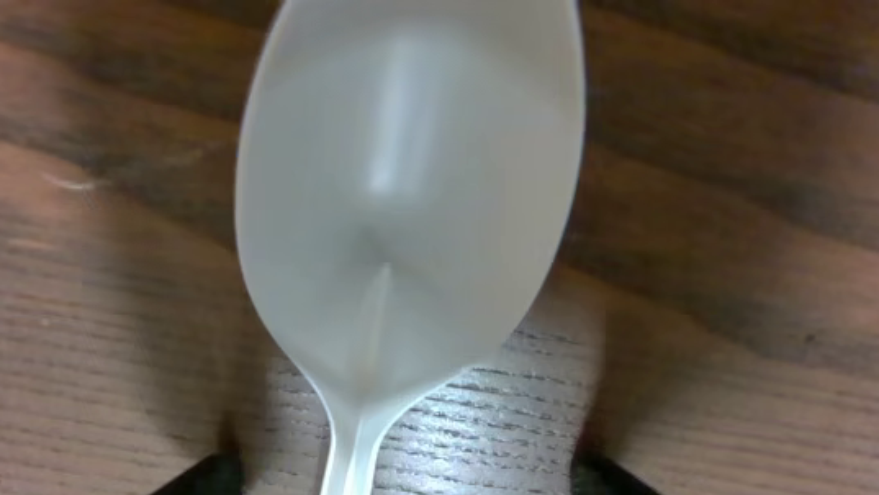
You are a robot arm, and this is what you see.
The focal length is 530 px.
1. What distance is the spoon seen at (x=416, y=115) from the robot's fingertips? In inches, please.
It's 2.6 inches.
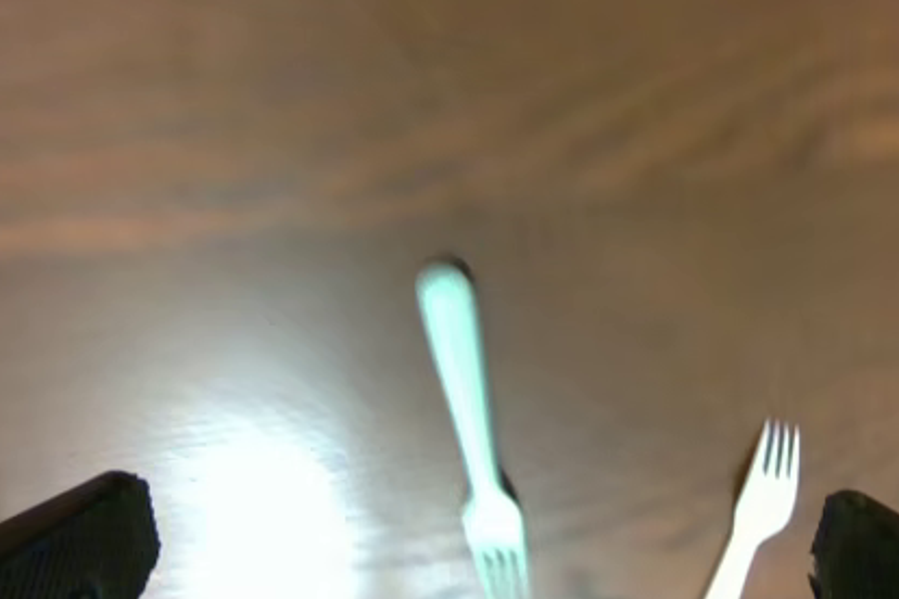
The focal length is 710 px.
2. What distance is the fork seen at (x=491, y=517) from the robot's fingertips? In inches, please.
It's 9.8 inches.
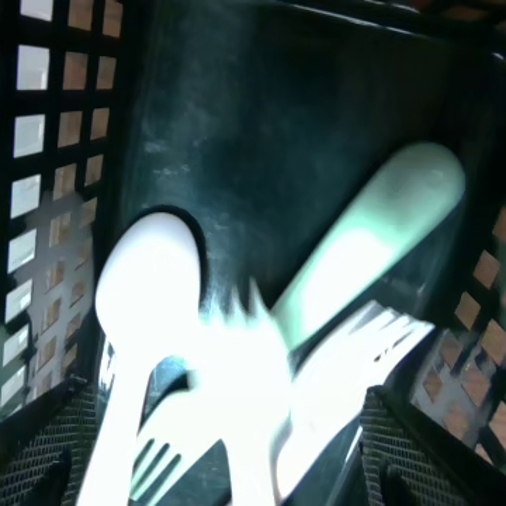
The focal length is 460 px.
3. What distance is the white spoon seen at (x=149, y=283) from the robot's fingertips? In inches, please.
It's 2.4 inches.
